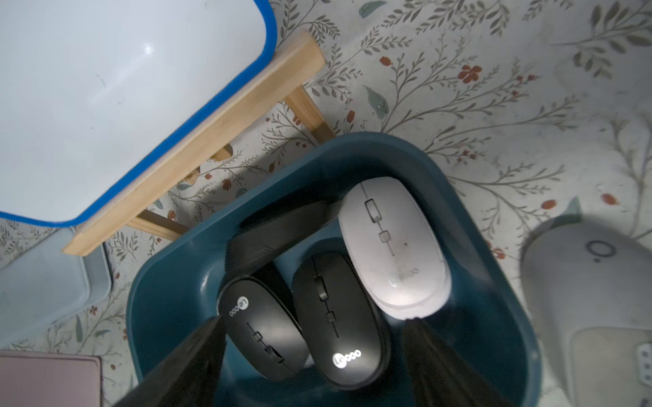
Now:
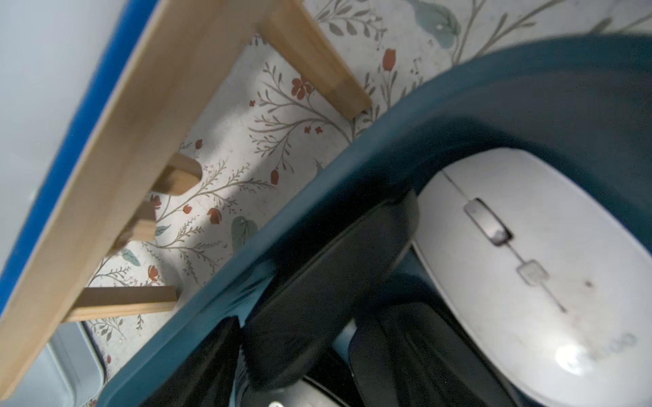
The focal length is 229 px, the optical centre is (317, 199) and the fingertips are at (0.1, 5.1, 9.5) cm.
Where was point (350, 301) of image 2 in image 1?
[292, 238]
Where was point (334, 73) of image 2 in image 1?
[314, 118]
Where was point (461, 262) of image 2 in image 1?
[357, 229]
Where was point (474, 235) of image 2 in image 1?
[366, 216]
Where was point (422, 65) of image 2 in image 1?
[367, 124]
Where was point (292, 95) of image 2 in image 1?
[293, 121]
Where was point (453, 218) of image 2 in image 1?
[359, 207]
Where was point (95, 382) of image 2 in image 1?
[104, 288]
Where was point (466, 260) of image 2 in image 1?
[359, 228]
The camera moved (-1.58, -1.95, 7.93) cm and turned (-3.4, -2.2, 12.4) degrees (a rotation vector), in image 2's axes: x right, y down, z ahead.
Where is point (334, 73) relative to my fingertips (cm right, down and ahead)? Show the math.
Match in image 1: (314, 118)
Lens distortion: small
Without the rotation = (314, 118) rotated by (3.4, 2.2, -12.4) degrees = (304, 104)
Parallax in y = 104 - 73 = 31 px
Pixels from centre = 104 - 199 = -95 px
Depth = (focal length · move down - pixels from centre · move ahead) / parallax = (229 · (-1.95) - (-95) · 7.93) / 31 = (-446.55 - (-753.35)) / 31 = 306.8 / 31 = 9.9 cm
Right of the camera ≈ 0.7 cm
Down from the camera ≈ -5.1 cm
Offset = (right, down, depth) - fingertips = (0.7, -5.1, 9.9) - (0.1, 5.1, 9.5) = (0.6, -10.2, 0.4) cm
Is that point where the fingertips would close? no
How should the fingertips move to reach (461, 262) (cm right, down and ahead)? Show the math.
Match in image 1: (357, 229)
Lens distortion: small
Without the rotation = (357, 229) rotated by (3.4, 2.2, -12.4) degrees = (370, 205)
Parallax in x = 370 - 461 = -91 px
Pixels from centre = 370 - 317 = 53 px
Depth = (focal length · move right - pixels from centre · move ahead) / parallax = (229 · (-1.58) - 53 · 7.93) / (-91) = (-361.82 - 420.29) / (-91) = -782.11 / (-91) = 8.6 cm
Right of the camera ≈ 5.4 cm
Down from the camera ≈ 2.2 cm
Offset = (right, down, depth) - fingertips = (5.4, 2.2, 8.6) - (0.1, 5.1, 9.5) = (5.3, -2.9, -0.9) cm
Is that point where the fingertips would close? no
